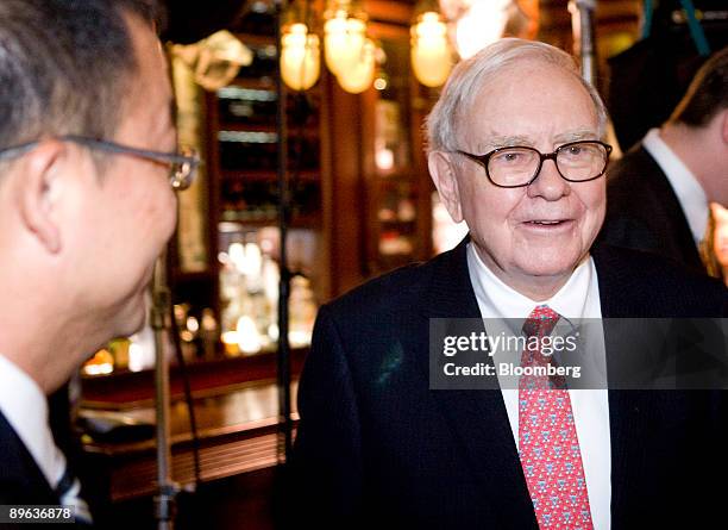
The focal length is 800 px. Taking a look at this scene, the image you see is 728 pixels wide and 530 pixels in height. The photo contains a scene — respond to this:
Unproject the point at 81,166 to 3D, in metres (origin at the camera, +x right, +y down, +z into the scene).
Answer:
(-0.30, -0.11, 0.85)

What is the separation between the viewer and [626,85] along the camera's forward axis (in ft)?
7.69

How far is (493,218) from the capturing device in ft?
4.89

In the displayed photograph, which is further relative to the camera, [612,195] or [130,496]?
[130,496]

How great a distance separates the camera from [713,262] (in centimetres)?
223

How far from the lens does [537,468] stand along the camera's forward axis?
4.66ft

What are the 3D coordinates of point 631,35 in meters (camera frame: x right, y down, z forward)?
(2.43, -2.09, 7.23)

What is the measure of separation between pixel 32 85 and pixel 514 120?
0.90m

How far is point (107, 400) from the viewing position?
180 inches

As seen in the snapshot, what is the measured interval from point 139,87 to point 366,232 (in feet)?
17.5

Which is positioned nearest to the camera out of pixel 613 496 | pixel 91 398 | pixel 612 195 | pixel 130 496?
pixel 613 496

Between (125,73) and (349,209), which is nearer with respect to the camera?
(125,73)

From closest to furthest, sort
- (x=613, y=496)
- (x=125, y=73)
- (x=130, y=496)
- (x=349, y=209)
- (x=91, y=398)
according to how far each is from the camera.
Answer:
1. (x=125, y=73)
2. (x=613, y=496)
3. (x=130, y=496)
4. (x=91, y=398)
5. (x=349, y=209)

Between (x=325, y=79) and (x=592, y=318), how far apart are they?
4.67 m

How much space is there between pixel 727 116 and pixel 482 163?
1016 millimetres

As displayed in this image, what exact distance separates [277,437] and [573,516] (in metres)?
1.54

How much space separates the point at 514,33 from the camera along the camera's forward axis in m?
2.48

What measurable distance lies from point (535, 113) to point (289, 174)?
417 cm

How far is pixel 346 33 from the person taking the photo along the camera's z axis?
4.02 meters

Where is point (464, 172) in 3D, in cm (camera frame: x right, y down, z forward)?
(19, -18, 154)

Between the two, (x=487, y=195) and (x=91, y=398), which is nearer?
(x=487, y=195)

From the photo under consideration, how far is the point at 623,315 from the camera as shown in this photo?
157 cm

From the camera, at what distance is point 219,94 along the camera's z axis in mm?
5496
